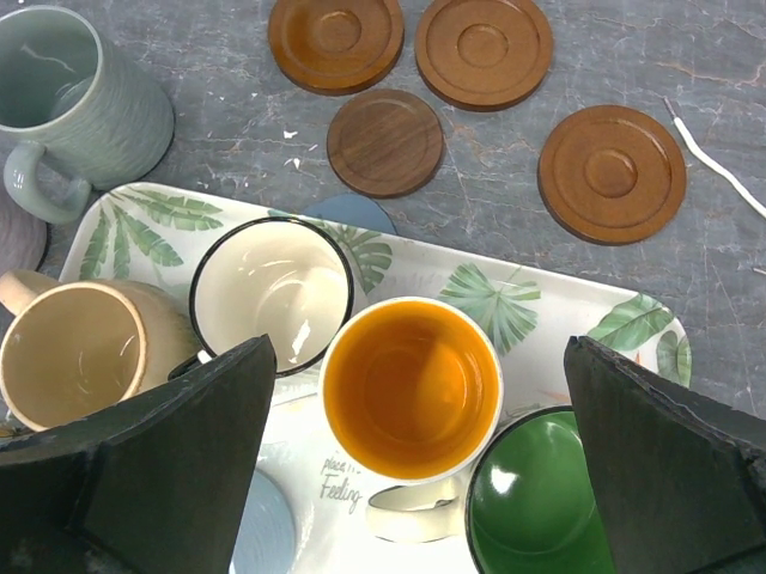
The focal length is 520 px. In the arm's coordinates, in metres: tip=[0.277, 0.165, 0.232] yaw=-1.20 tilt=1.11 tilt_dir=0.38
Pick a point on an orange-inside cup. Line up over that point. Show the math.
Orange-inside cup: pixel (409, 373)
Going straight down, the gripper lands at: (426, 379)
Gap right in the picture ≈ -0.011 m
Gap up in the picture ≈ 0.004 m
Picture right, in the arm's axes = (cos(yaw), sin(yaw)) = (cos(-1.20), sin(-1.20)) = (0.362, -0.932)
Picture up, in the arm's axes = (-sin(yaw), cos(yaw)) = (0.932, 0.362)
Move = gap right * picture right + gap up * picture up = -0.011 * (0.362, -0.932) + 0.004 * (0.932, 0.362) = (0.000, 0.012) m
New position = tip + move = (0.277, 0.165) + (0.000, 0.012) = (0.277, 0.177) m
Distance to move = sqrt(0.000^2 + 0.012^2) = 0.012 m
Lined up before the move (within 0.02 m)? 0.012 < 0.02, so yes
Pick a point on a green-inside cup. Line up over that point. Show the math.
Green-inside cup: pixel (533, 523)
Going straight down, the gripper lands at: (426, 379)
Gap right in the picture ≈ 0.070 m
Gap up in the picture ≈ -0.091 m
Picture right, in the arm's axes = (cos(yaw), sin(yaw)) = (cos(-1.20), sin(-1.20)) = (0.362, -0.932)
Picture up, in the arm's axes = (-sin(yaw), cos(yaw)) = (0.932, 0.362)
Move = gap right * picture right + gap up * picture up = 0.070 * (0.362, -0.932) + (-0.091) * (0.932, 0.362) = (-0.059, -0.098) m
New position = tip + move = (0.277, 0.165) + (-0.059, -0.098) = (0.218, 0.067) m
Distance to move = sqrt((-0.059)^2 + (-0.098)^2) = 0.114 m
Lined up before the move (within 0.02 m)? 0.114 >= 0.02, so no
